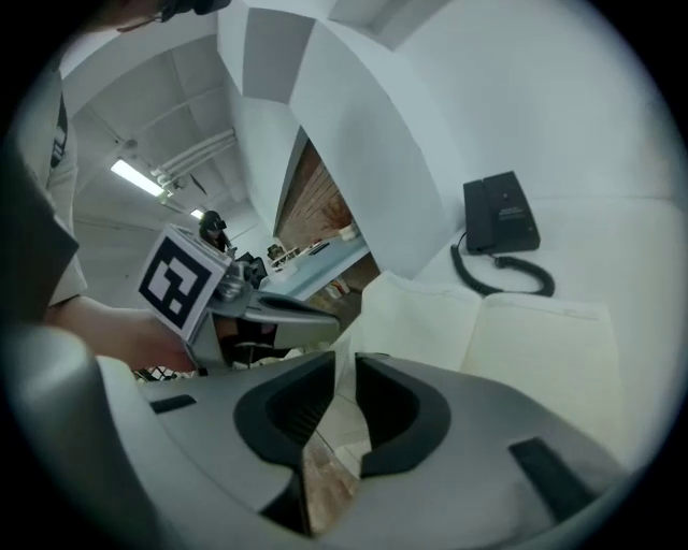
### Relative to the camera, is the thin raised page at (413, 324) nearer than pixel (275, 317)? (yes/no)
No

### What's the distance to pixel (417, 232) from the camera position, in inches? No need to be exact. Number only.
17

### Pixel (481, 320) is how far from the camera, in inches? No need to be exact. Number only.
5

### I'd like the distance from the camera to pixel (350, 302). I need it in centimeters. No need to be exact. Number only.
201

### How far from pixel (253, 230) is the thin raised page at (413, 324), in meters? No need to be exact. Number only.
5.72

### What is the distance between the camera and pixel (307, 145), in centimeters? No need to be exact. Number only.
84

